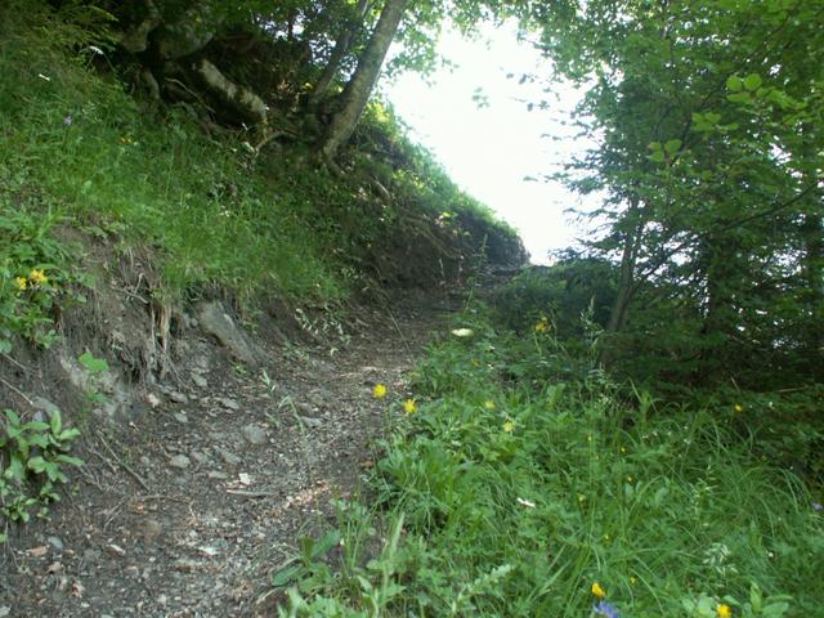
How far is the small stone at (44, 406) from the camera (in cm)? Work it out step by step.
Opposite edges: (32, 400), (61, 412)
Physical size ≈ 9.3 cm
Apparent size = √((61 − 32)² + (412 − 400)²) = 31 px
Focal length ≈ 830 px
Depth = focal length × physical size / apparent size = 830 × 9.3 / 31 = 249.0 cm
